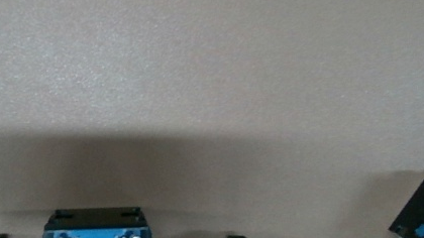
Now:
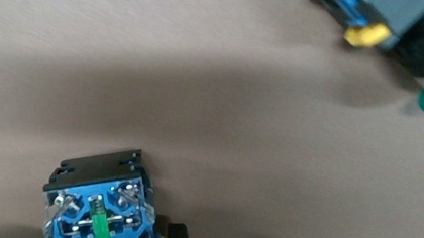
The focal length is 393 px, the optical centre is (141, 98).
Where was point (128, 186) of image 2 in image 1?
moved
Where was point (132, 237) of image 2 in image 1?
moved
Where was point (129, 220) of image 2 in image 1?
moved
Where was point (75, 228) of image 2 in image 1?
moved
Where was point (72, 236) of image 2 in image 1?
moved
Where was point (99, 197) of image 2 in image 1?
moved
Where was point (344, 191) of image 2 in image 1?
out of view
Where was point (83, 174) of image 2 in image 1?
moved
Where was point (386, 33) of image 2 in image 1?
out of view
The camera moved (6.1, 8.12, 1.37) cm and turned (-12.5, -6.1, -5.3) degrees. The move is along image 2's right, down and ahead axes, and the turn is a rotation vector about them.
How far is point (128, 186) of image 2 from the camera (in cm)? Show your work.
Same point in image 1: it moved, so can't triangulate
Estimated depth ≈ 12.9 cm
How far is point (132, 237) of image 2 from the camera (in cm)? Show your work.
Same point in image 1: it moved, so can't triangulate
Estimated depth ≈ 12.7 cm
